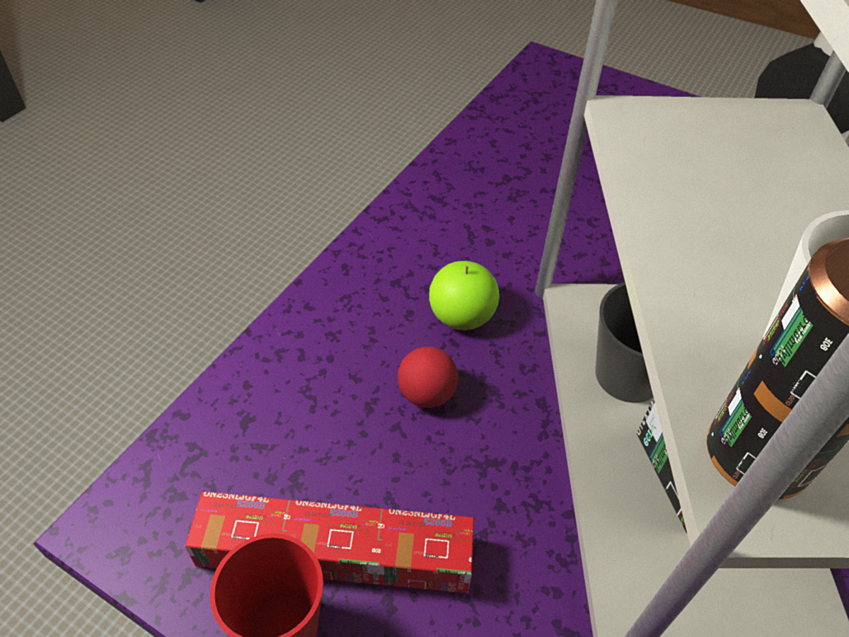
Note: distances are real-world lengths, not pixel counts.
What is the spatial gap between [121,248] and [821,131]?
5.352 ft

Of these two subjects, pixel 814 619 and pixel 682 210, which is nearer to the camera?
pixel 682 210

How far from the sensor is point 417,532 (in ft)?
1.830

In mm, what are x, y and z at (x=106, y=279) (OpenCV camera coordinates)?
(-749, -92, 1757)

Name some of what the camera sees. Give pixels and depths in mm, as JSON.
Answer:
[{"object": "box", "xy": [342, 539], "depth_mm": 553}, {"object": "ball", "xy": [427, 377], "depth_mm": 636}]

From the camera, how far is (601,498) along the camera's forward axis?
607mm

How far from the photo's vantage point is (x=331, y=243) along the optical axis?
2.643 feet

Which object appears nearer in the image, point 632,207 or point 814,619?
point 632,207

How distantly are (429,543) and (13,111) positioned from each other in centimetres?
212.2

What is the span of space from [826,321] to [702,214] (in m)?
0.236

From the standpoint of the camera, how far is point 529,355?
0.716m

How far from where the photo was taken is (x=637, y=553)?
57.9 cm

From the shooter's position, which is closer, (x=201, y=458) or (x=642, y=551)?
(x=642, y=551)

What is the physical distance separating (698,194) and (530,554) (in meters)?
0.301

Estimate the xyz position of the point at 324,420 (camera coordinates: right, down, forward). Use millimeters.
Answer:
(-89, 91, 663)

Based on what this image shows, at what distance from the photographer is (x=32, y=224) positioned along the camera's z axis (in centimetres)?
186.8

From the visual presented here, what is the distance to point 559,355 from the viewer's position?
700 mm

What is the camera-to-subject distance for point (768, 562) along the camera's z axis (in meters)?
0.355
